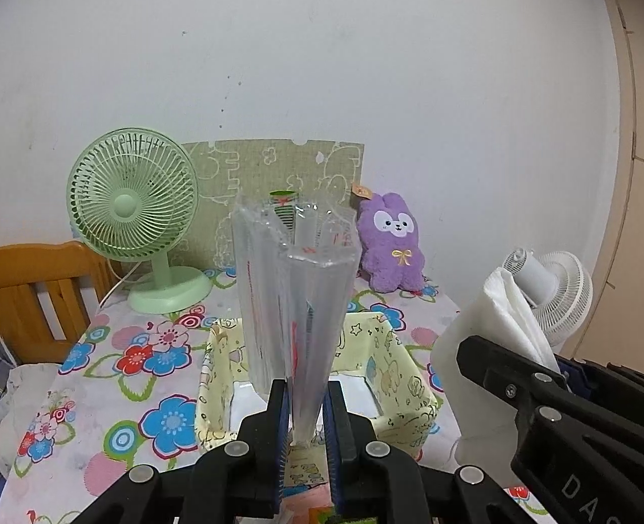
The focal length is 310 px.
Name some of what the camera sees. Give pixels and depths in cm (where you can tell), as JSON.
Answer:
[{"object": "yellow fabric storage box", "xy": [404, 385], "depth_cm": 26.8}, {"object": "clear air-cushion packing bag", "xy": [296, 279]}]

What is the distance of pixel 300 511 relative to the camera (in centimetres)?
20.1

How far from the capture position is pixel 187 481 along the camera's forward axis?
2.30 inches

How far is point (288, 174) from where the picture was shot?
63.7cm

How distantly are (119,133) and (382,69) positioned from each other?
0.53m

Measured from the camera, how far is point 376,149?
2.136ft

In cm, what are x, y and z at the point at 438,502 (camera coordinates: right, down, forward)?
(3.0, 5.6, 5.5)

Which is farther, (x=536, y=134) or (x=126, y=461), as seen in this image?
(x=536, y=134)

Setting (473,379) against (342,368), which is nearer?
(473,379)

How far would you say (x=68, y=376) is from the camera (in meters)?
0.32

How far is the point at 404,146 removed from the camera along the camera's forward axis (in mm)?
658

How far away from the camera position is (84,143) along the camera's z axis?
495mm

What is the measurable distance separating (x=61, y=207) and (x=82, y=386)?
1.537 feet

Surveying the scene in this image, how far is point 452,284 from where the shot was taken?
831mm

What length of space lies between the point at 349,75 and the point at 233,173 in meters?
0.32

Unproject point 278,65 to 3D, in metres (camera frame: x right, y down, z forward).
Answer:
(-0.080, -0.408, 0.540)

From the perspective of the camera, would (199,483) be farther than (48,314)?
No

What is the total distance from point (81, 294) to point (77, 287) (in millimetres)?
24
